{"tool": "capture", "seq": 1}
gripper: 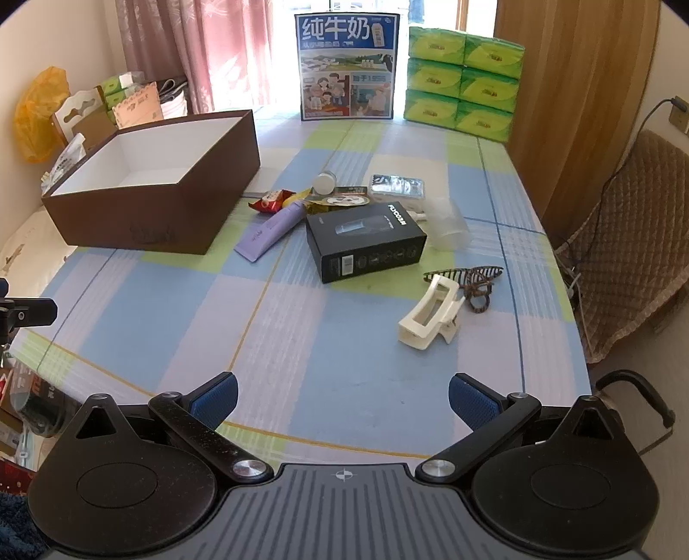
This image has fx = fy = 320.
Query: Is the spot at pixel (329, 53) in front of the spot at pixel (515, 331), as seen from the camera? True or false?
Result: false
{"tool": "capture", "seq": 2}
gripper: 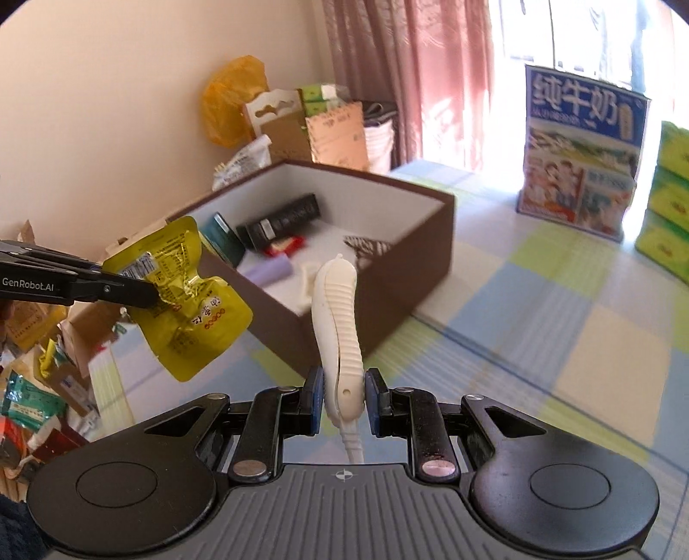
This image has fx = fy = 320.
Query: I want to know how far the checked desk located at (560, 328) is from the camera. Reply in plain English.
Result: The camera is 33 centimeters from the checked desk located at (560, 328).
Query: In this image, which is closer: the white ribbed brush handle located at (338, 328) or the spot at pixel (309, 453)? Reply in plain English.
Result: The white ribbed brush handle located at (338, 328) is nearer.
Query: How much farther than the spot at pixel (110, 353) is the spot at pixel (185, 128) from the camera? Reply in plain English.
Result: 98 centimeters, approximately.
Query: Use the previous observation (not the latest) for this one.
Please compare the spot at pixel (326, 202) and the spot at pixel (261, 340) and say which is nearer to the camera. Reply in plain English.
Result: Pretty sure it's the spot at pixel (261, 340).
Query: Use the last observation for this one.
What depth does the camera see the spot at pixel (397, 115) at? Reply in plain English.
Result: The spot at pixel (397, 115) sits about 150 centimeters away.
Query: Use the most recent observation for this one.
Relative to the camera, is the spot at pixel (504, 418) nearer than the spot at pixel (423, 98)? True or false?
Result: true
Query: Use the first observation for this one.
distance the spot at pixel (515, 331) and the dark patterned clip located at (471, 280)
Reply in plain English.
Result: About 8 centimeters, straight-line.
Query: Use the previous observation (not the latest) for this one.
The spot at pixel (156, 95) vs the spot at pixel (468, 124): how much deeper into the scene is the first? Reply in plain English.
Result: Depth difference is 49 centimeters.
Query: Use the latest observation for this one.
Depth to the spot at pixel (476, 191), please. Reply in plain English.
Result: Approximately 60 centimeters.
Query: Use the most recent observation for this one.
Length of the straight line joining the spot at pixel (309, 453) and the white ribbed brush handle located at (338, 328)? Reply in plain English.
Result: That's roughly 17 centimeters.
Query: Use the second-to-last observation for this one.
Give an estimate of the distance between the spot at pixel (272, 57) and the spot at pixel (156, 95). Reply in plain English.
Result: 62 centimeters
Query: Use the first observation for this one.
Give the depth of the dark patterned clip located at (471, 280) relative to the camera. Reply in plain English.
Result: Approximately 35 centimeters.
